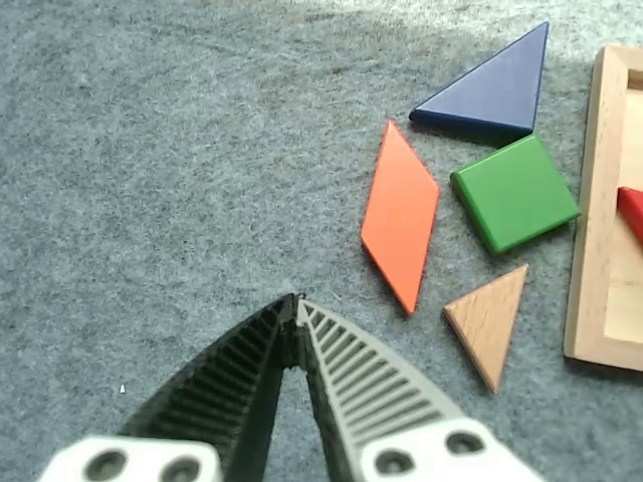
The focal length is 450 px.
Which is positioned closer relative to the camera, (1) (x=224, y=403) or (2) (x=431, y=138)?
(1) (x=224, y=403)

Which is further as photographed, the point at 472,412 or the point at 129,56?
the point at 129,56

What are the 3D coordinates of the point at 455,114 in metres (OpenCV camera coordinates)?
(0.052, -0.049, 0.176)

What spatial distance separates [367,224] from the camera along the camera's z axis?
17.1 centimetres

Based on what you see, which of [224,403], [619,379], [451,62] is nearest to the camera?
[224,403]

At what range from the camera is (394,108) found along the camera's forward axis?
18.8 cm

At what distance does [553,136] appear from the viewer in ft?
0.596

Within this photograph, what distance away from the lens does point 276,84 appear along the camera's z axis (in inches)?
7.62

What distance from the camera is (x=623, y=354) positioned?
0.159 meters

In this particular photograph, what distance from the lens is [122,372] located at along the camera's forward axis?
0.179 meters

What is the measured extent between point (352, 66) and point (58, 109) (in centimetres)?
12.9

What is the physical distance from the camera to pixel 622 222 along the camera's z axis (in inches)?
6.73

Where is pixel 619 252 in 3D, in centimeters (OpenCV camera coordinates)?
(11.1, 0.4, 17.0)

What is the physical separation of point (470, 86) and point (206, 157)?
0.361ft

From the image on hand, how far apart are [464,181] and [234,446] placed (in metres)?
0.130

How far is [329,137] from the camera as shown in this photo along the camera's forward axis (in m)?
0.188

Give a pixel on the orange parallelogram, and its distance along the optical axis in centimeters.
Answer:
(401, 225), 17.0 centimeters

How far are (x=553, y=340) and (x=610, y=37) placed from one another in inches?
4.98
